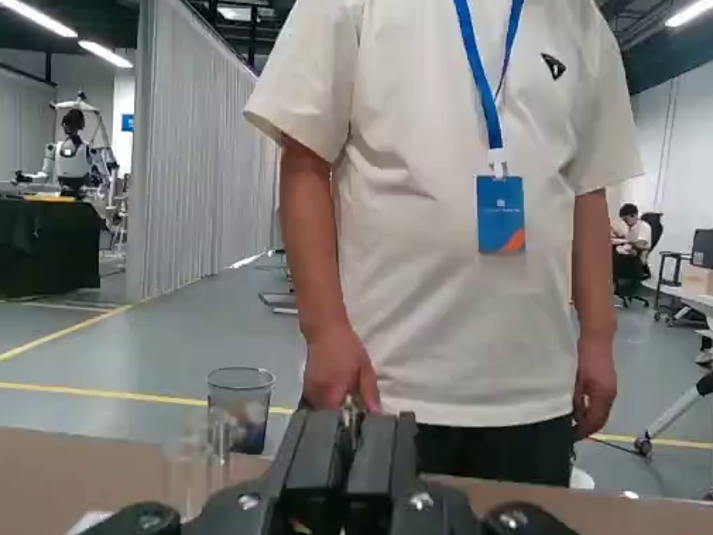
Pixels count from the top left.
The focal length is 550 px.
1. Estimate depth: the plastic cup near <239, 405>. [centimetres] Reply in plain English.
That's 206.2 cm.
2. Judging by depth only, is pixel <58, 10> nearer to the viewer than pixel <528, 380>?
nope
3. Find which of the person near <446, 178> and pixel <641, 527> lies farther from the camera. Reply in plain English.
The person near <446, 178> lies farther out.
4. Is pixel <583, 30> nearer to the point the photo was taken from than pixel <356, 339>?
nope
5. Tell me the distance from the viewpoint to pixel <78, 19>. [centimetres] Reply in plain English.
Looks like 656.3 cm.
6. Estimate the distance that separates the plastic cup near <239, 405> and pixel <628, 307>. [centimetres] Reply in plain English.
It's about 551.3 cm.
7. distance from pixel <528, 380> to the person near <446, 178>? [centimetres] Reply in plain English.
It's about 26.2 cm.
